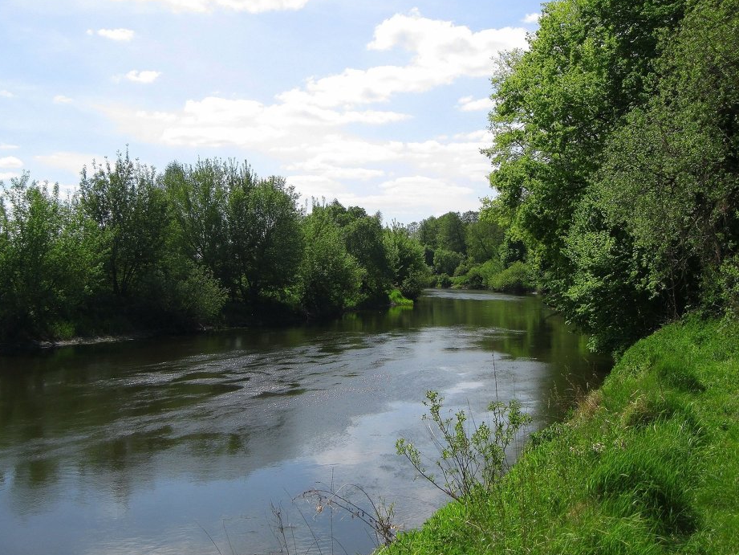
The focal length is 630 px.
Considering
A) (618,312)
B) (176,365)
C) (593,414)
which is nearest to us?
(593,414)

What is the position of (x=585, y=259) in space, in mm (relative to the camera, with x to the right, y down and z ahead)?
(5926, -485, 17125)

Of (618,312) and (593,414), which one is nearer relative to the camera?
(593,414)

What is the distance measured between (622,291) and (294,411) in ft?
31.3

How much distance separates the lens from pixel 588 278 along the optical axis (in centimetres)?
1725

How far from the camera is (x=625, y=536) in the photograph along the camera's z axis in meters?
5.12

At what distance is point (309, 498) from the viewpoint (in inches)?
431

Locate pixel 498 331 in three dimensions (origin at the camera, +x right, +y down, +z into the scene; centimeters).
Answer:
(720, 299, 3486)

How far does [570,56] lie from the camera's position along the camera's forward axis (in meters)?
21.0

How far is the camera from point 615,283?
16.2 metres

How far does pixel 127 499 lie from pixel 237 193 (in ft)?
115

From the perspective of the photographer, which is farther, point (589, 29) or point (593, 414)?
point (589, 29)

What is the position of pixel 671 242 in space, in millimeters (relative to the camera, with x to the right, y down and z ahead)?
(6937, -812, 14309)

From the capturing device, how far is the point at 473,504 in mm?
5571

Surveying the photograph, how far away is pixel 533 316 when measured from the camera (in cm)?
4410

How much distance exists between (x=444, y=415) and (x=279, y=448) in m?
4.07

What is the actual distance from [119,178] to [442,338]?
2135 centimetres

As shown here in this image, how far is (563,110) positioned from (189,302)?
24.5 metres

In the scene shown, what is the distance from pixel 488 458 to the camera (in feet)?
19.0

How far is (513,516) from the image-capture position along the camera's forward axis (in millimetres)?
5543

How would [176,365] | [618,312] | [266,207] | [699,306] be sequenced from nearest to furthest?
1. [699,306]
2. [618,312]
3. [176,365]
4. [266,207]

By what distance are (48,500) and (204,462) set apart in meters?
2.90

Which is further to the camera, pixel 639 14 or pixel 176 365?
pixel 176 365
